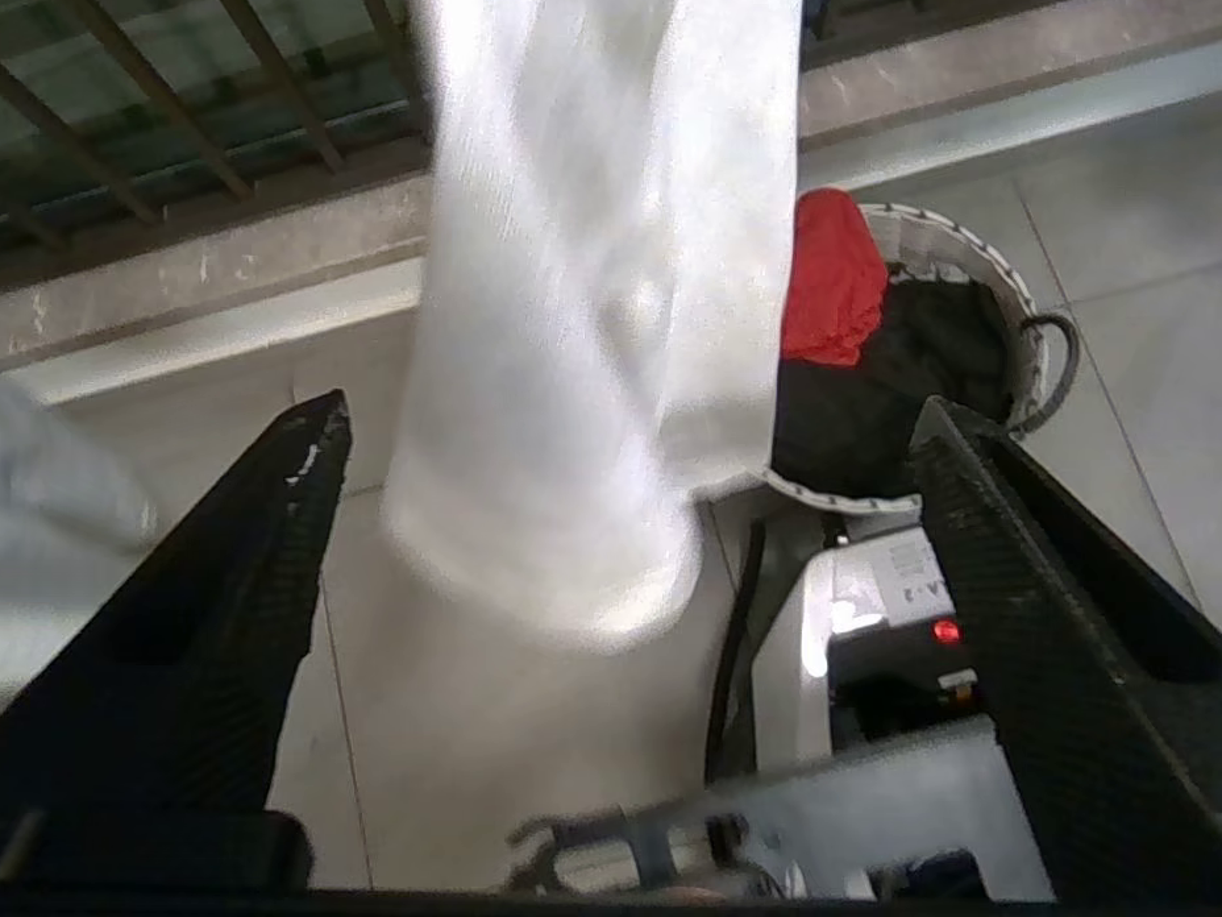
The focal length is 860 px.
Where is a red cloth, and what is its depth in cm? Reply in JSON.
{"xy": [832, 278], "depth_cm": 92.4}
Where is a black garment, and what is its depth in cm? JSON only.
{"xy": [898, 378], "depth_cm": 93.7}
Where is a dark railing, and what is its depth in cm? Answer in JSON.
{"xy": [111, 90], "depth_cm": 94.2}
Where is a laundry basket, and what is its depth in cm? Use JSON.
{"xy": [952, 248], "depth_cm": 95.5}
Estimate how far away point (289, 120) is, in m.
1.041
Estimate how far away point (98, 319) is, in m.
1.152
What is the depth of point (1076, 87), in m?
1.107
